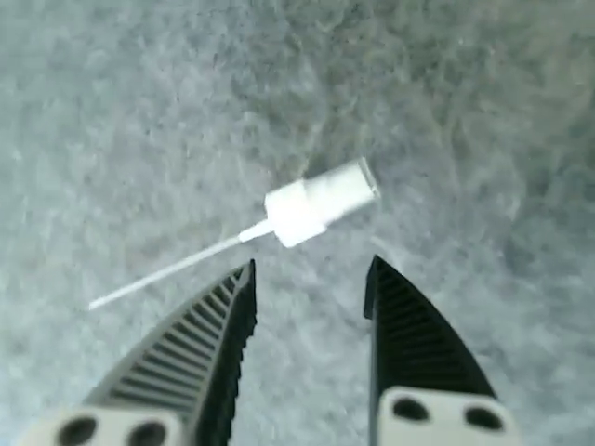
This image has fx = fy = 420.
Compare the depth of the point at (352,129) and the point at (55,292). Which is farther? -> It would be the point at (55,292).
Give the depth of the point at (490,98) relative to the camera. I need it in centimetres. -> Estimated at 14.9 centimetres.
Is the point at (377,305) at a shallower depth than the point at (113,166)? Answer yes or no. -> yes
